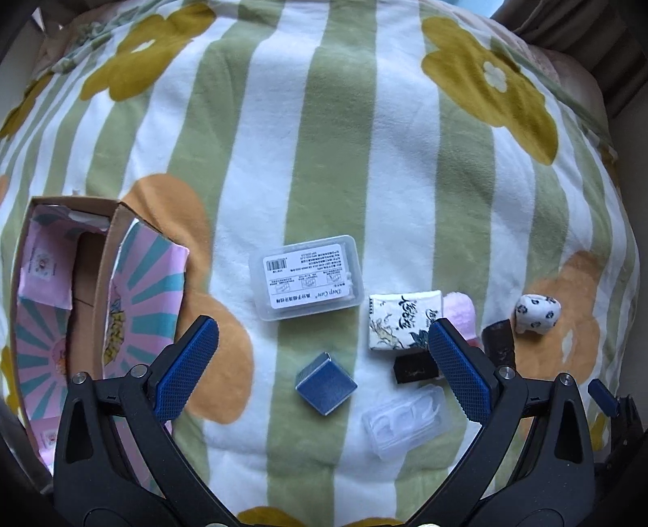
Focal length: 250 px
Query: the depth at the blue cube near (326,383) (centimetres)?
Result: Somewhere near 19.7 centimetres.
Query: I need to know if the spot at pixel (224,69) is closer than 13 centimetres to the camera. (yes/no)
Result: No.
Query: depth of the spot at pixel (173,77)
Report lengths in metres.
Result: It's roughly 0.218 metres from the lens.
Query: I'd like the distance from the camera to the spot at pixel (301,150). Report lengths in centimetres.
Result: Estimated at 22.6 centimetres.
